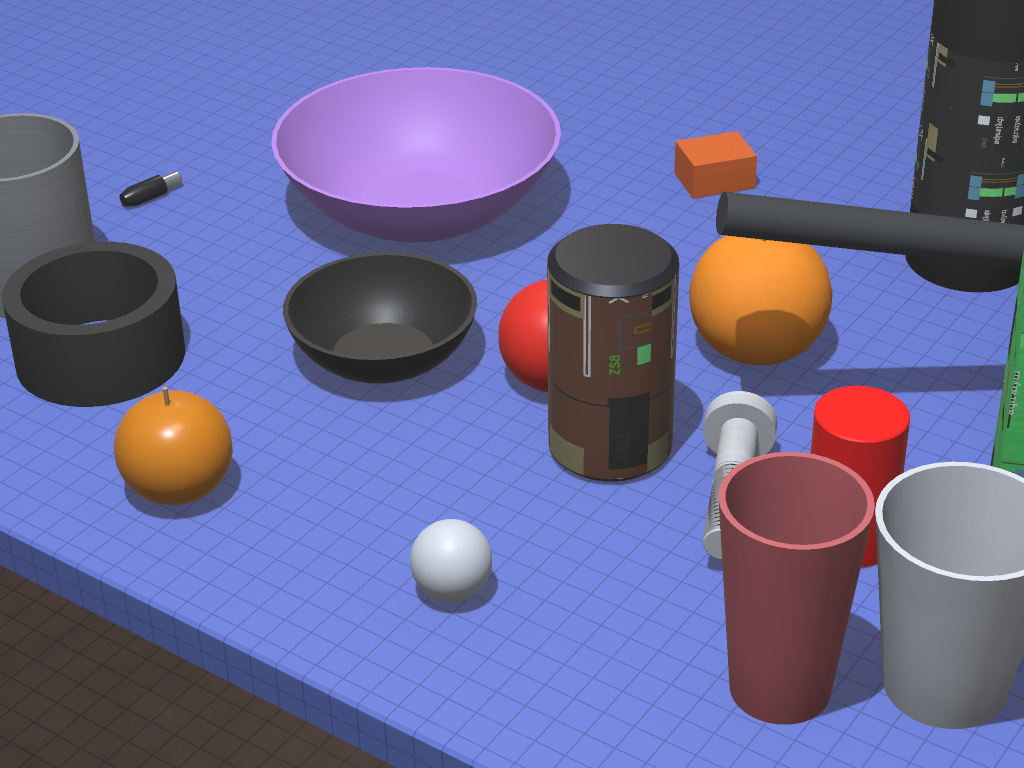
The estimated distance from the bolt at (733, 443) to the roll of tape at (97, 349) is 347 millimeters.
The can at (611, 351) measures 64 millimeters across.
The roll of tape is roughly 93 millimeters across.
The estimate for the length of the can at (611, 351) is 133 millimeters.
